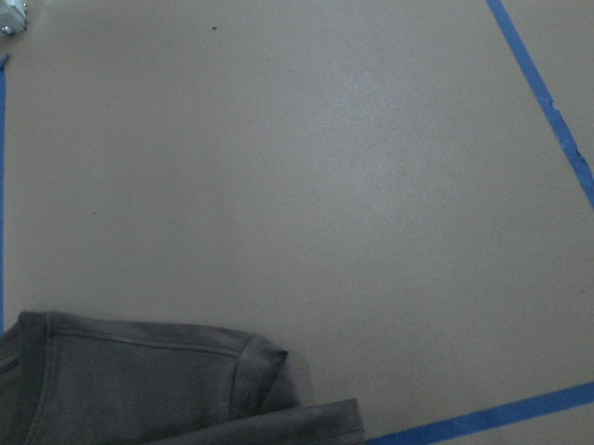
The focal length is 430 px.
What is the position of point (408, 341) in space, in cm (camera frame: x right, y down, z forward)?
(6.6, 7.2, 25.5)

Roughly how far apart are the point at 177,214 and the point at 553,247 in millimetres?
245

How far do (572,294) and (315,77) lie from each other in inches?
8.88

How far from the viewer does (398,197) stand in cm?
28.6

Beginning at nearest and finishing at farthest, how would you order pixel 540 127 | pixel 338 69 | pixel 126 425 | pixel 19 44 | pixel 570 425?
pixel 570 425 → pixel 126 425 → pixel 540 127 → pixel 338 69 → pixel 19 44

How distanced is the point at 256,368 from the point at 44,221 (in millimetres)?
190

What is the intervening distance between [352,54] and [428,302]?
0.637 ft

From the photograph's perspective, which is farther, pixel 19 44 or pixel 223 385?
pixel 19 44

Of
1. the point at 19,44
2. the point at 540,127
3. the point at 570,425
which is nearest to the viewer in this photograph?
the point at 570,425

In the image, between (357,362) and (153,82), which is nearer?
(357,362)

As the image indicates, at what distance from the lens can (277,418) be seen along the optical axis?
0.247 metres

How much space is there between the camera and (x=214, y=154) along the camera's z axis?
1.027ft

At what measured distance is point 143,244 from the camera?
29.6 cm

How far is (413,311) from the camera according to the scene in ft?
0.855

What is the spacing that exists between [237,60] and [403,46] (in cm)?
12.9

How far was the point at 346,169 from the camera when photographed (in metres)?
0.297

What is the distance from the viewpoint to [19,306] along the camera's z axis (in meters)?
0.290

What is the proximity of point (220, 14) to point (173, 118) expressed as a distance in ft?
0.339

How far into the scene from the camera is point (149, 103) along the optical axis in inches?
13.18

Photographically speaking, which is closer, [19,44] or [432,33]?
[432,33]

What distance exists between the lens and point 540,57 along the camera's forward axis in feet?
1.017

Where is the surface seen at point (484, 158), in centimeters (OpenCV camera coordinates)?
(12.5, -4.3, 28.9)

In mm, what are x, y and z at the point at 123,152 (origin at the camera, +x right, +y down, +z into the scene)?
(-131, -52, 322)
